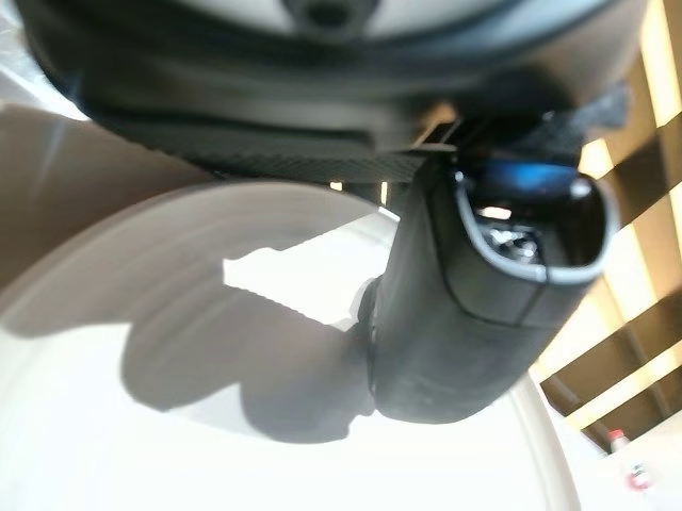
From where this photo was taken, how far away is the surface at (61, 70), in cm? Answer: Estimated at 6.3 cm.
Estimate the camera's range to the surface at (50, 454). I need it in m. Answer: Somewhere near 0.088 m.
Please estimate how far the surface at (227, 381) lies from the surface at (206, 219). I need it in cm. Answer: 6.1 cm
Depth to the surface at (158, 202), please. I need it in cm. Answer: About 11.9 cm from the camera.
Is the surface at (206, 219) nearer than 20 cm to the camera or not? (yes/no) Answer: yes
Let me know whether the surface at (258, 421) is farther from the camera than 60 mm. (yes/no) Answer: yes
